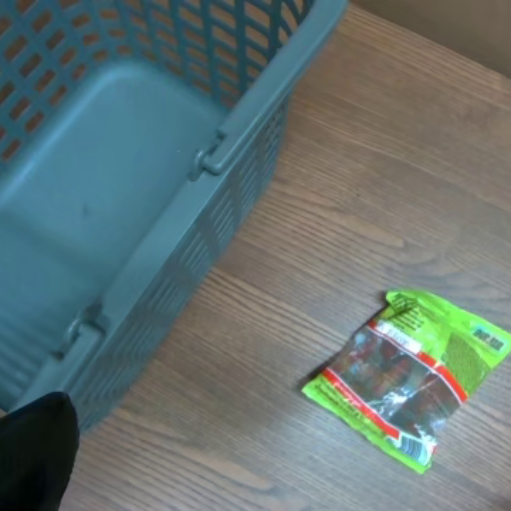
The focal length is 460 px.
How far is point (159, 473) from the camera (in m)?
0.45
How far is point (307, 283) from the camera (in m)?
0.50
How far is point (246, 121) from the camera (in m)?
0.22
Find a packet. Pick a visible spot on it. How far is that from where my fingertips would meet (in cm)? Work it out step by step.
Where the fingertips would meet: at (309, 420), depth: about 9.5 cm
Packet: at (419, 356), depth: about 44.3 cm
Ahead = object depth - fingertip depth = 44.3 - 9.5 = 34.8 cm
Right of the fingertips: about 10.2 cm
Down from the fingertips: about 6.2 cm
Straight-line distance = sqrt(ahead^2 + right^2 + down^2) = sqrt(34.8^2 + 10.2^2 + 6.2^2) = 36.8 cm
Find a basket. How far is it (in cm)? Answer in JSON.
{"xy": [73, 119], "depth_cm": 50.9}
